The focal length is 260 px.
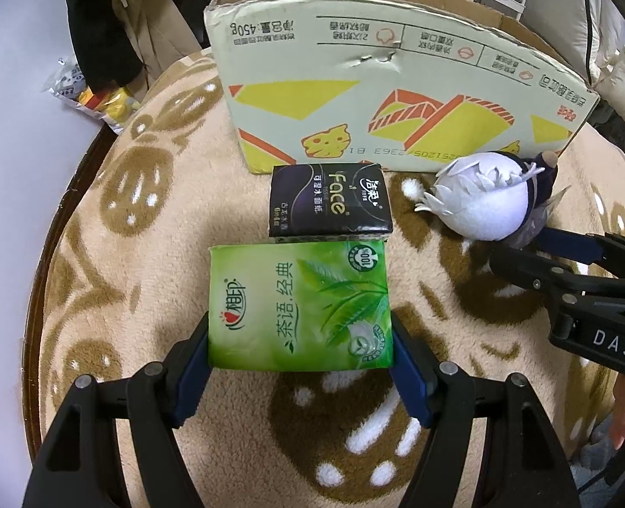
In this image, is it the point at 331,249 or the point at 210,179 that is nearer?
the point at 331,249

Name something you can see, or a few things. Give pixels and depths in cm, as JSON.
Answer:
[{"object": "black tissue pack", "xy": [330, 205], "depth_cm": 13.2}, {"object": "green tissue pack", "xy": [300, 306], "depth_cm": 9.6}, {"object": "snack bag", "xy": [95, 101], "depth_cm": 52.1}, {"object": "printed cardboard box", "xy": [390, 97], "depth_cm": 10.8}]

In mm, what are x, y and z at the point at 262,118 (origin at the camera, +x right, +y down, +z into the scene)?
(-25, -69, 121)

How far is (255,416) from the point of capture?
121mm

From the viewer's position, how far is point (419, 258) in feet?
0.478

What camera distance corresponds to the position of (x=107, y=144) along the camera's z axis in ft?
2.543

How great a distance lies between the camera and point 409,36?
0.075 meters

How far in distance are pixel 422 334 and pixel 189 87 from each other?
12.82 inches

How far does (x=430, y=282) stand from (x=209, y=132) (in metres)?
0.208

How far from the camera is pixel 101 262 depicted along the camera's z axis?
16.6 cm

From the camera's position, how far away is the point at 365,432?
0.383ft

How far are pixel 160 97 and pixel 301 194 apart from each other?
0.849 ft

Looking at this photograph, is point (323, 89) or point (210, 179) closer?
point (323, 89)

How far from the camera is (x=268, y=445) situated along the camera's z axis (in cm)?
11.5

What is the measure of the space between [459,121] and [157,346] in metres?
0.225

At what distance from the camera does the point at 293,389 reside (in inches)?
4.98

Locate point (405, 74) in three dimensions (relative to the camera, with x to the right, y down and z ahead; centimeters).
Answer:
(4.4, -8.1, 9.5)
